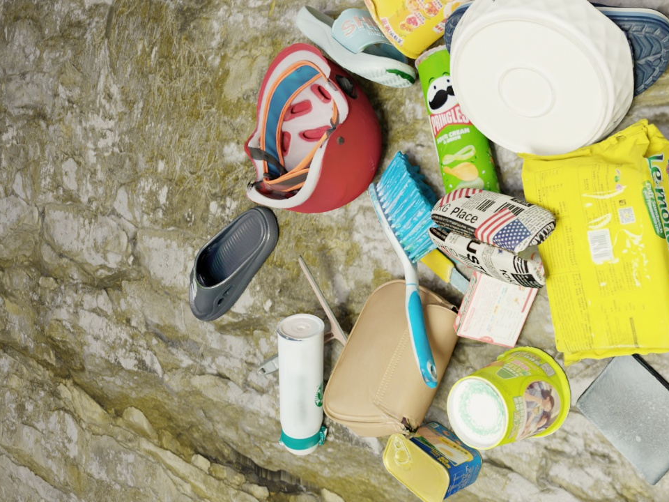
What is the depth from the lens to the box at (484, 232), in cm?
69.9
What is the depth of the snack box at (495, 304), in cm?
76.3
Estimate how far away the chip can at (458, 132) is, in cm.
79.9
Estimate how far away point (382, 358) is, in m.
0.775
